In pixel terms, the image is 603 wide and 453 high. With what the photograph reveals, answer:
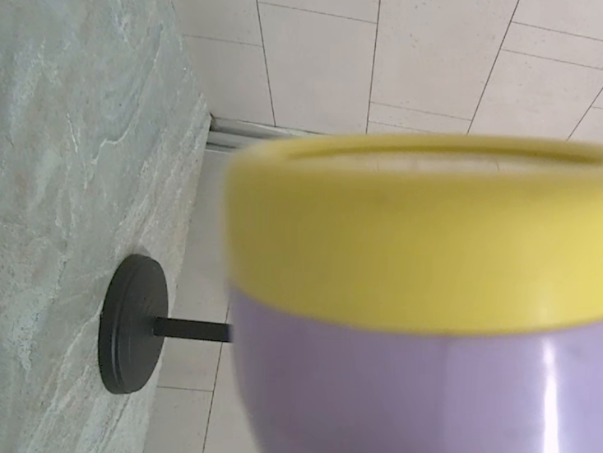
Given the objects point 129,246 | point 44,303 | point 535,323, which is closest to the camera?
point 535,323

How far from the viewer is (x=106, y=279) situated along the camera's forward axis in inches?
18.75

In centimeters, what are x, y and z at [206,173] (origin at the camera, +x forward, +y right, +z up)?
(74.3, -10.8, 5.7)

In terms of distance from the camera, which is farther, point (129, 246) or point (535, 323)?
point (129, 246)

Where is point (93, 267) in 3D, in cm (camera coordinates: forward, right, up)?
(45.1, -14.3, -3.1)

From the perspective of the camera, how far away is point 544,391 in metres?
0.06

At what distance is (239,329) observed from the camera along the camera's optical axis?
0.07m

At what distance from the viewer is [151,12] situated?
0.52 meters

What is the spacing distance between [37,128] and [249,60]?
32.9 cm

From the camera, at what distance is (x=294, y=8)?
0.58 m

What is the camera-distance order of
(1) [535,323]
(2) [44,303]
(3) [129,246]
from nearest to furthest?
(1) [535,323] → (2) [44,303] → (3) [129,246]

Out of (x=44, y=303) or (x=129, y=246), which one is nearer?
(x=44, y=303)

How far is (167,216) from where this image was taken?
1.968ft

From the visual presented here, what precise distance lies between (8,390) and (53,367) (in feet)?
0.16

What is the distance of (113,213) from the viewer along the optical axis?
479 mm

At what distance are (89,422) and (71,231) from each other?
14.5 cm

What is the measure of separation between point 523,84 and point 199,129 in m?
0.37

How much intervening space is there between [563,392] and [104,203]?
440 mm

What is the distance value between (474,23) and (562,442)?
543 mm

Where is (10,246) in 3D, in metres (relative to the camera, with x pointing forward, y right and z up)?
(0.354, -0.153, -0.013)

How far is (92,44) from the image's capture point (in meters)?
0.43

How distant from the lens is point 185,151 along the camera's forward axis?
63.5 centimetres
